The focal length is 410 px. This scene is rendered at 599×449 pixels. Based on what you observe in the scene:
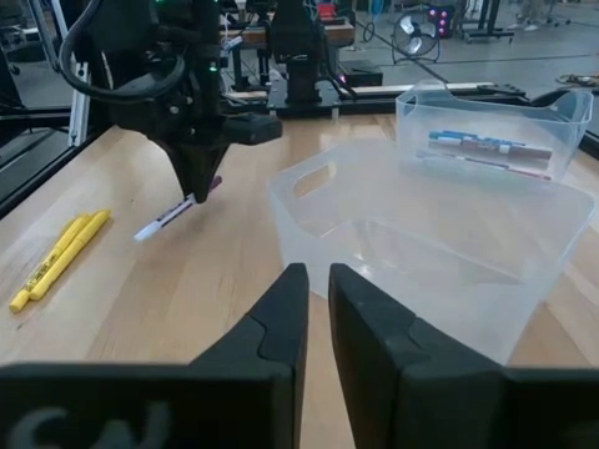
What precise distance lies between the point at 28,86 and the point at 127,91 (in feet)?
2.286

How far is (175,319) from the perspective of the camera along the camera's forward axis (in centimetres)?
30.0

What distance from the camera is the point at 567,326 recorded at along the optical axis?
298mm

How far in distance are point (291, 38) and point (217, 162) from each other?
336 mm

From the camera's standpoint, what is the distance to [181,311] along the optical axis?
30.9cm

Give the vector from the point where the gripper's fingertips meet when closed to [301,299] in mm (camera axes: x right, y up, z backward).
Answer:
(-5, 3, 27)

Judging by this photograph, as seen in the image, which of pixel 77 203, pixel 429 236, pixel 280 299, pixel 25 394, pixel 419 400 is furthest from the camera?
pixel 77 203

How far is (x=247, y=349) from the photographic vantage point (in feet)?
0.205

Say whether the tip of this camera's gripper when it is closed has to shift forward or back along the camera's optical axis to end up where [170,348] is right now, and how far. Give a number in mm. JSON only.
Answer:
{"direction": "forward", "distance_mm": 166}

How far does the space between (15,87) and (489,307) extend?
973 millimetres

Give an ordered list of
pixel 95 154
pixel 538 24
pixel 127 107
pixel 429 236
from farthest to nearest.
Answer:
pixel 538 24, pixel 95 154, pixel 429 236, pixel 127 107

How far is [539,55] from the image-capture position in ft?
11.132

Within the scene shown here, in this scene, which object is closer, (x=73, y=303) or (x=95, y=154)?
(x=73, y=303)

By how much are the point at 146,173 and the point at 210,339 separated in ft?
1.106

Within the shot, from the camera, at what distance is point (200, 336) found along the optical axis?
0.937ft

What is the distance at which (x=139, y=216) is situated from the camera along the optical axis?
443mm

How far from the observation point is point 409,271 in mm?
344

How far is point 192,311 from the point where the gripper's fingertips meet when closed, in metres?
0.223

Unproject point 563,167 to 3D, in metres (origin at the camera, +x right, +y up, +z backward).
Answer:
(0.282, 0.061, -0.443)

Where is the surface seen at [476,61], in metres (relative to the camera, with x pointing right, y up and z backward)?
(1.393, 1.289, -3.248)

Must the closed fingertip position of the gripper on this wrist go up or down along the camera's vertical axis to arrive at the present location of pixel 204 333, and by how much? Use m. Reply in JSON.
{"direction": "down", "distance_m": 0.060}

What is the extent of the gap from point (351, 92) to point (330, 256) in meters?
0.555

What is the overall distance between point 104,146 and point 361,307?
682 millimetres

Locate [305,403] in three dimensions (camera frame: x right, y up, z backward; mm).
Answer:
(3, -107, -242)

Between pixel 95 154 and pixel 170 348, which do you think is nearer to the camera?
pixel 170 348

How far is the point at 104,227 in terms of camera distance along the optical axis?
422 mm
